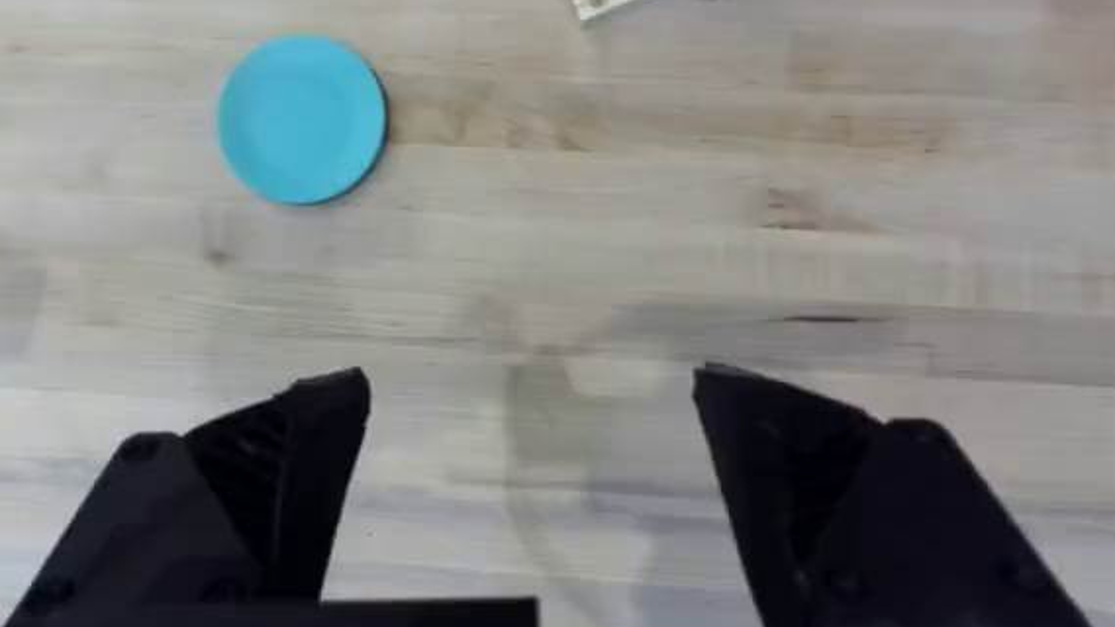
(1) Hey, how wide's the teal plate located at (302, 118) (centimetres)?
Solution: 11.3 cm
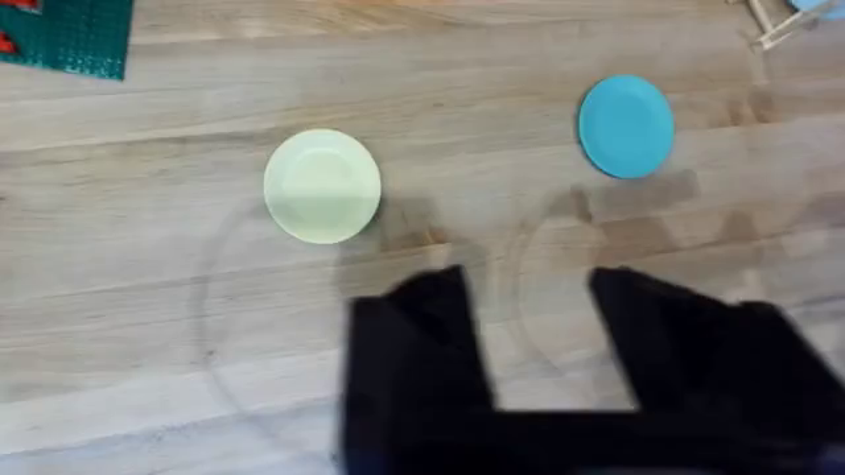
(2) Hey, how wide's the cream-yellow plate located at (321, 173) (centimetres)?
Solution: 11.5 cm
